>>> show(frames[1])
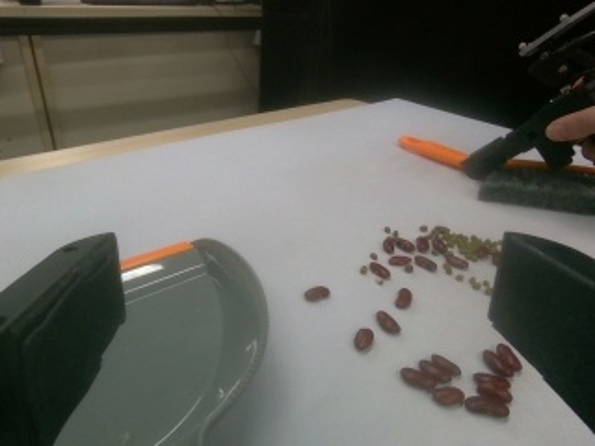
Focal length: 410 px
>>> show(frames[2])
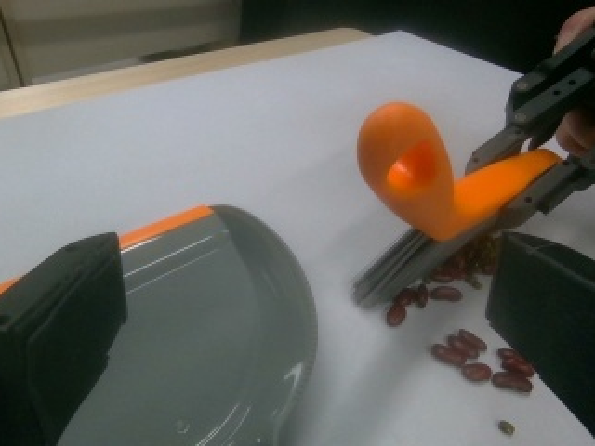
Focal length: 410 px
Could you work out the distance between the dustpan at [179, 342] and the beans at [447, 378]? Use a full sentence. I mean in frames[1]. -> The estimated distance from the beans at [447, 378] to the dustpan at [179, 342] is 13.2 centimetres.
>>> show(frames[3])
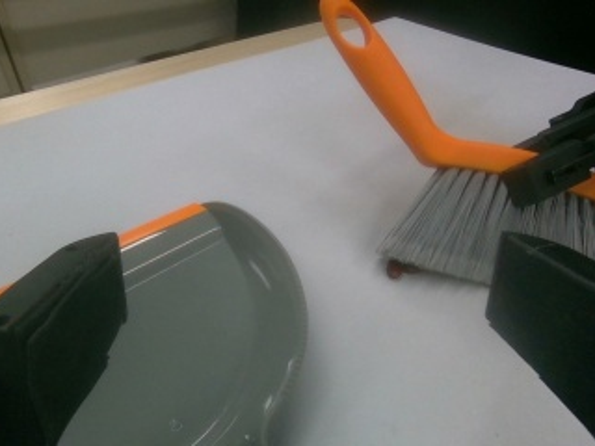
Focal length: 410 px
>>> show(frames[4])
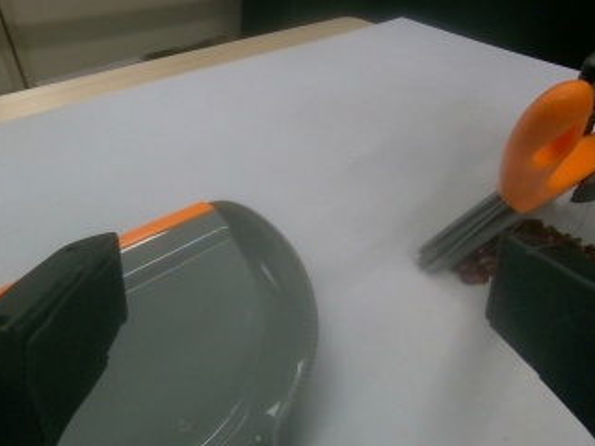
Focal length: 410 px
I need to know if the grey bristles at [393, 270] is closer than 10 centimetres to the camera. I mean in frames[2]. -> Nope
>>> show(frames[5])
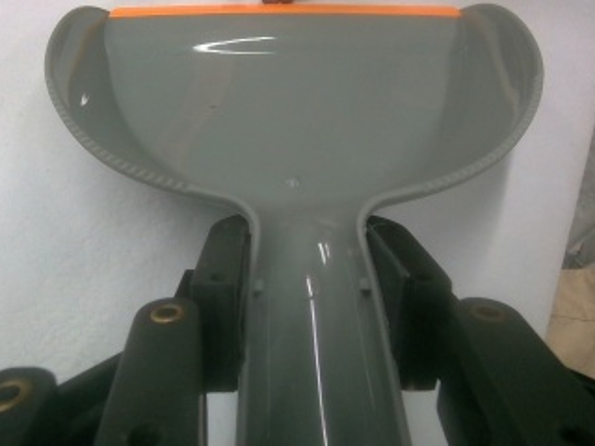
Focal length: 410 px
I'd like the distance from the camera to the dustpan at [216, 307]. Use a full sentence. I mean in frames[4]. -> Measured from the camera, the dustpan at [216, 307] is 20.3 centimetres away.
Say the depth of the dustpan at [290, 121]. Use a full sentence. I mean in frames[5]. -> The estimated depth of the dustpan at [290, 121] from the camera is 17.2 centimetres.
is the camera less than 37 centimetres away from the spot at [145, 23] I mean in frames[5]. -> Yep
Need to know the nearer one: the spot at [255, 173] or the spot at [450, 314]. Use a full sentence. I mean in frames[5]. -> Depth-wise, of the spot at [255, 173] and the spot at [450, 314], the nearer is the spot at [450, 314].
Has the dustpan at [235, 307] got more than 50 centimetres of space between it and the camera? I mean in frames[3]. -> Nope
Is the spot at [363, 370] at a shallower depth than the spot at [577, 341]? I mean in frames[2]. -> Nope
